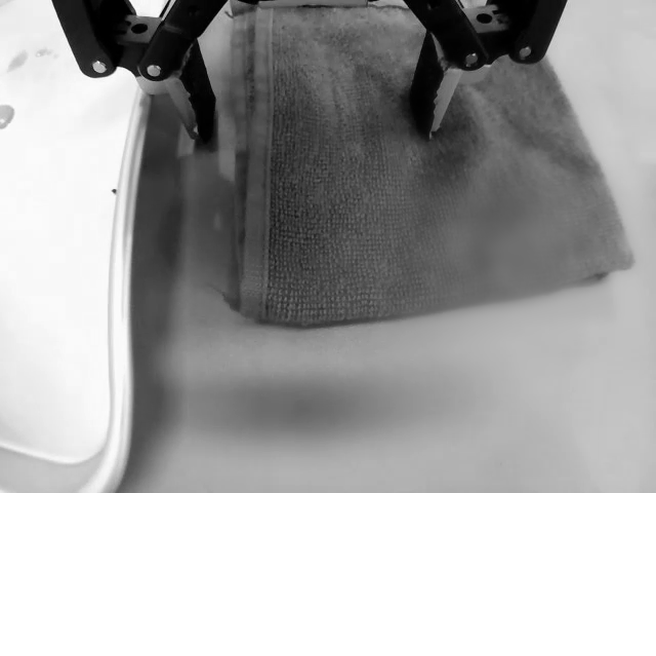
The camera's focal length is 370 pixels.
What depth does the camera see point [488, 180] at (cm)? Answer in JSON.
{"value_cm": 14.2}

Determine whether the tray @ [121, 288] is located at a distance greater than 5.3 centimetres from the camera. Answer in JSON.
{"value": true}

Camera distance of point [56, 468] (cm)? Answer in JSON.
{"value_cm": 8.4}

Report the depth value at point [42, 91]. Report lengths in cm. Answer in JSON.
{"value_cm": 13.0}

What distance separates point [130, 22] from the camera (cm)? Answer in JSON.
{"value_cm": 8.1}

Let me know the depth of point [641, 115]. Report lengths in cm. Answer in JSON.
{"value_cm": 21.5}

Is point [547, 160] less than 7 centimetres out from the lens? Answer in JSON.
{"value": false}

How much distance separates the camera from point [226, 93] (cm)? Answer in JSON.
{"value_cm": 14.0}

